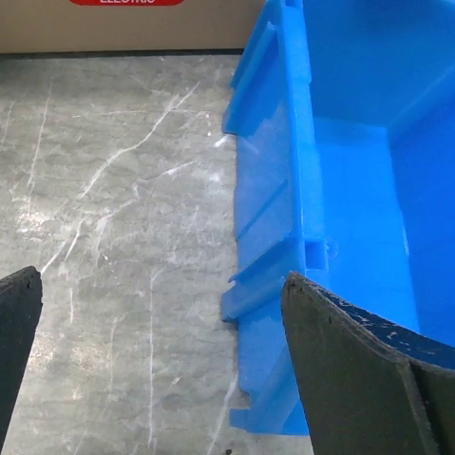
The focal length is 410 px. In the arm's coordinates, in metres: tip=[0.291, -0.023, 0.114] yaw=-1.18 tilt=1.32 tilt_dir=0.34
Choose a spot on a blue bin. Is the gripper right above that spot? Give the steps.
Blue bin: at (404, 121)
Spot straight below the gripper: (132, 330)
Offset right in the image: about 0.194 m
Offset up in the image: about 0.162 m
Image right, in the arm's axes = (cos(yaw), sin(yaw)) = (cos(-1.18), sin(-1.18)) = (0.381, -0.925)
Image up, in the arm's axes = (-sin(yaw), cos(yaw)) = (0.925, 0.381)
Move = offset right * image right + offset up * image up = 0.194 * (0.381, -0.925) + 0.162 * (0.925, 0.381) = (0.224, -0.118) m
New position = tip + move = (0.291, -0.023) + (0.224, -0.118) = (0.515, -0.141) m
Length of the move = sqrt(0.224^2 + (-0.118)^2) = 0.253 m
Lined up (within 0.02 m)? 0.253 >= 0.02, so no
